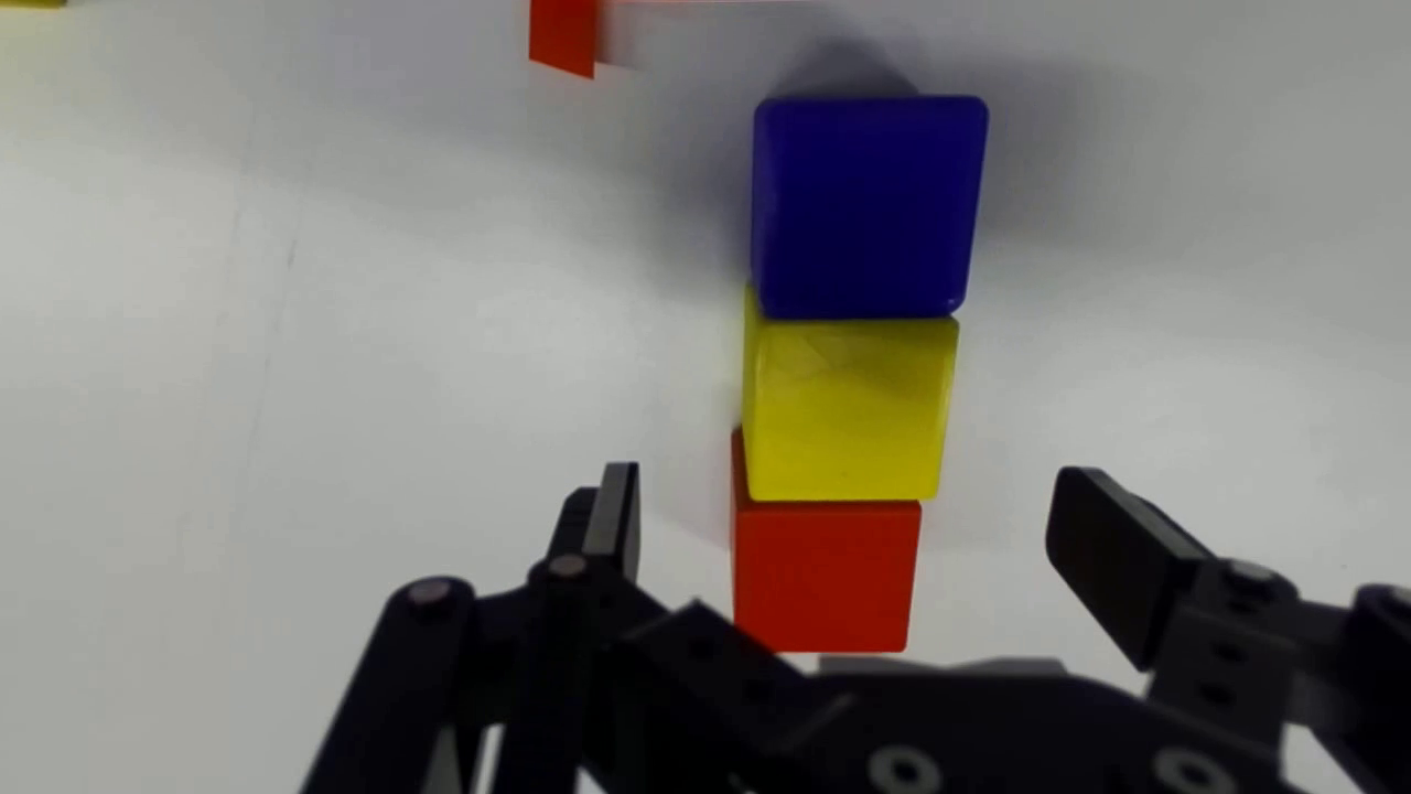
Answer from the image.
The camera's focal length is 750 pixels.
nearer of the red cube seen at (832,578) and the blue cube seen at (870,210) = The blue cube.
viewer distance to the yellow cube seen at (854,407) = 19 cm.
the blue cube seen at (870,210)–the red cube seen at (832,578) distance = 10 cm.
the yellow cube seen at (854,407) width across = 5 cm.
